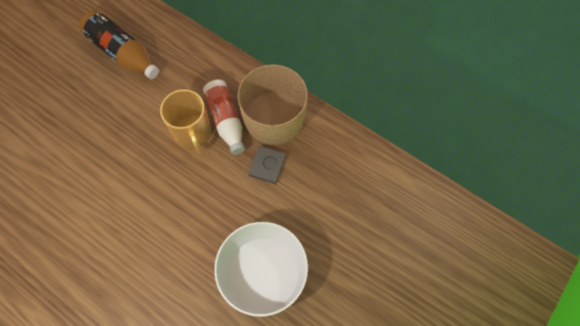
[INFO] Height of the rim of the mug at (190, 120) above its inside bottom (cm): 10.6 centimetres
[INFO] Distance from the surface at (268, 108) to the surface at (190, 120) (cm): 17.6 centimetres
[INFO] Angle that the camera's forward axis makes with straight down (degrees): 21°
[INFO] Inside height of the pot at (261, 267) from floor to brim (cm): 7.2 centimetres
